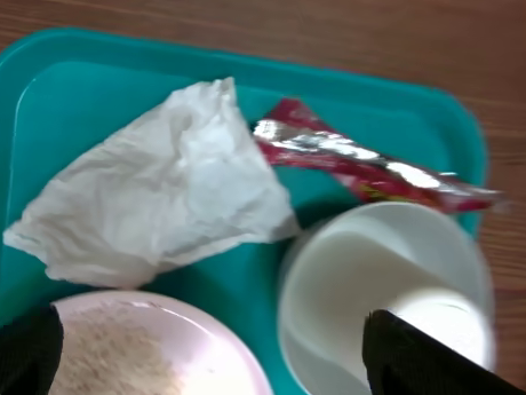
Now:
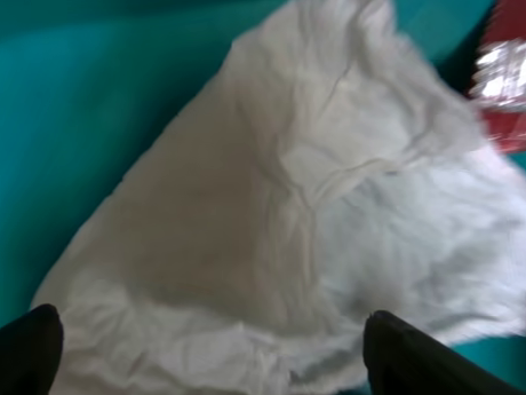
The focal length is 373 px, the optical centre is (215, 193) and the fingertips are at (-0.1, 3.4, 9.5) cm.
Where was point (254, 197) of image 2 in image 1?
[166, 155]
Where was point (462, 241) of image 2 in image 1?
[249, 197]
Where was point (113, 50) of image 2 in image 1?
[120, 79]
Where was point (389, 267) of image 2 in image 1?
[217, 204]
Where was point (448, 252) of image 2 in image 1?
[242, 201]
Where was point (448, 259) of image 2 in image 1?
[242, 204]
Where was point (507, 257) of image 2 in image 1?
[264, 207]
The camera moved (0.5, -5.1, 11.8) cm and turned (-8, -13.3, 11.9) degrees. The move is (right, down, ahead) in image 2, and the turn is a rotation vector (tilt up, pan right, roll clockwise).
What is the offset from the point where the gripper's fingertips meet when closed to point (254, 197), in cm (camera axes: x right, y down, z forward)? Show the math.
Same point in image 1: (166, 155)
Lens distortion: small
Without the rotation = (166, 155) rotated by (8, 13.3, -11.9) degrees = (240, 104)
Disparity in y = 104 − 197 = -93 px
Pixels from centre = 104 − 193 = -89 px
Depth = (focal length × move down − pixels from centre × move ahead) / disparity = (373 × (-5.1) − (-89) × 11.8) / (-93) = (-1902.3 − (-1050.2)) / (-93) = -852.1 / (-93) = 9.2 cm
Right of the camera = (x − centre x) × depth / focal length = (254 − 215) × 9.2 / 373 = 1.0 cm
Down from the camera = (y − centre y) × depth / focal length = (197 − 193) × 9.2 / 373 = 0.1 cm
From the fingertips = (right, down, depth) − fingertips = (1.0, 0.1, 9.2) − (-0.1, 3.4, 9.5) = (1.1, -3.3, -0.3) cm
Would closing now pinch that exact spot? no
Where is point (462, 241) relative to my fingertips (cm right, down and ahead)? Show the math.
Same point in image 1: (249, 197)
Lens distortion: small
Without the rotation = (249, 197) rotated by (8, 13.3, -11.9) degrees = (335, 127)
Disparity in x = 335 − 462 = -127 px
Pixels from centre = 335 − 215 = 120 px
Depth = (focal length × move right − pixels from centre × move ahead) / disparity = (373 × 0.5 − 120 × 11.8) / (-127) = (186.5 − 1416) / (-127) = -1229.5 / (-127) = 9.7 cm
Right of the camera = (x − centre x) × depth / focal length = (462 − 215) × 9.7 / 373 = 6.4 cm
Down from the camera = (y − centre y) × depth / focal length = (241 − 193) × 9.7 / 373 = 1.2 cm
From the fingertips = (right, down, depth) − fingertips = (6.4, 1.2, 9.7) − (-0.1, 3.4, 9.5) = (6.5, -2.2, 0.2) cm
Would closing now pinch that exact spot? no
